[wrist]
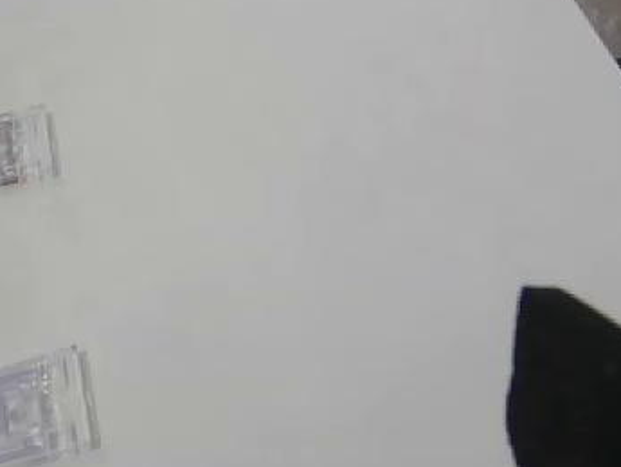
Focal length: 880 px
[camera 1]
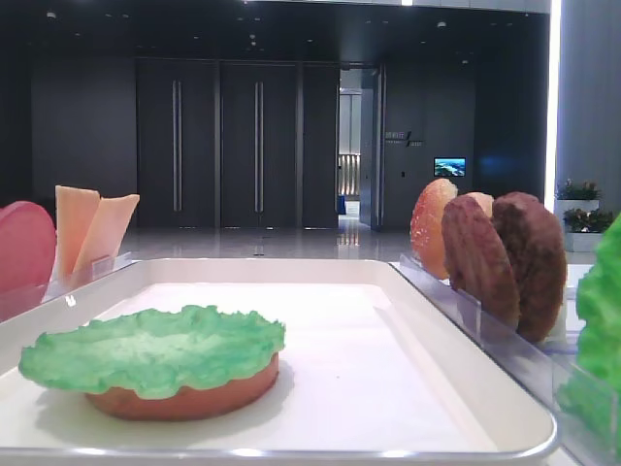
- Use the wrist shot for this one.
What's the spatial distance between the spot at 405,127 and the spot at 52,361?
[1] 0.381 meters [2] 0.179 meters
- [2] 0.179 meters
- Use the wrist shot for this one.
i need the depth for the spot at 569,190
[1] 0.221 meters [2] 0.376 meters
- [2] 0.376 meters
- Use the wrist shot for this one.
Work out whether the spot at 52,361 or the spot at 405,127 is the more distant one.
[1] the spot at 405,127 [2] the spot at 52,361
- [1] the spot at 405,127
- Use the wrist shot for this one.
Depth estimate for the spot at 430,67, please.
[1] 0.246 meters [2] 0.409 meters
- [2] 0.409 meters
